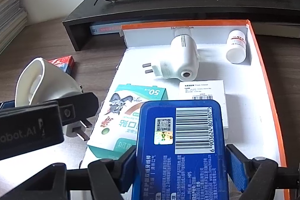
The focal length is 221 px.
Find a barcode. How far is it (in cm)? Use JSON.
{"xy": [182, 150], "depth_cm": 12.1}
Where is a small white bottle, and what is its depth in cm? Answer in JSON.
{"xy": [235, 46], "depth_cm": 32.3}
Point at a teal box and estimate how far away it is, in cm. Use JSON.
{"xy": [127, 114], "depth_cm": 25.5}
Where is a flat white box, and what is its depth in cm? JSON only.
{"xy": [206, 92], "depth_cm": 27.2}
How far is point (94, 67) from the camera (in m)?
0.384
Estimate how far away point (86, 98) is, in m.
0.153
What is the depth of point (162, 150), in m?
0.122
